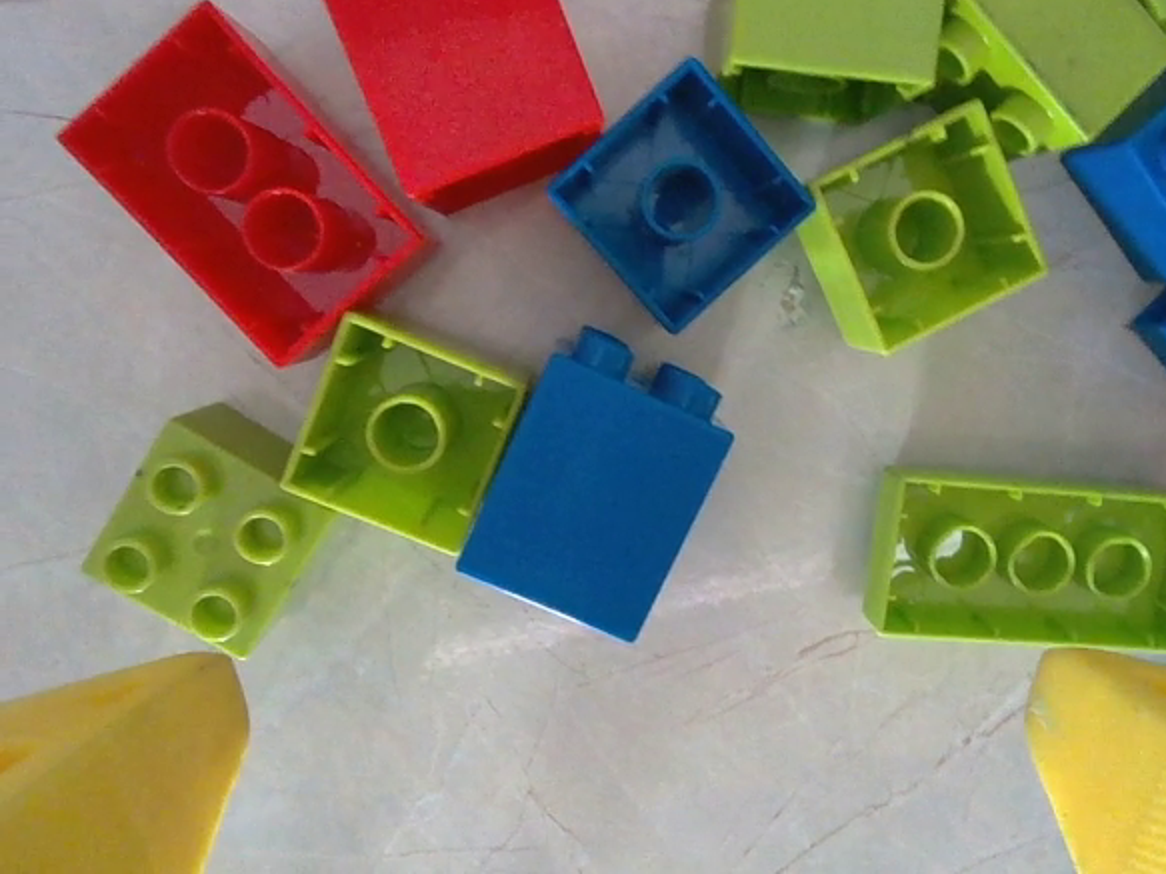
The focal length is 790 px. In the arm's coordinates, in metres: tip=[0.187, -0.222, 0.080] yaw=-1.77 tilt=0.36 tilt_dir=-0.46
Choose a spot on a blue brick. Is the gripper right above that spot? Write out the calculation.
Blue brick: pixel (599, 501)
Where the gripper would land: (613, 594)
Offset right in the picture ≈ -0.002 m
Offset up in the picture ≈ 0.015 m
Picture right, in the arm's axes = (cos(yaw), sin(yaw)) = (cos(-1.77), sin(-1.77)) = (-0.198, -0.980)
Picture up, in the arm's axes = (-sin(yaw), cos(yaw)) = (0.980, -0.198)
Move = offset right · picture right + offset up · picture up = -0.002 · (-0.198, -0.980) + 0.015 · (0.980, -0.198) = (0.015, -0.001) m
Target = tip + move = (0.187, -0.222) + (0.015, -0.001) = (0.202, -0.223) m
Length of the move = √(0.015² + (-0.001)²) = 0.015 m
Lined up (within 0.02 m)? 0.015 < 0.02, so yes
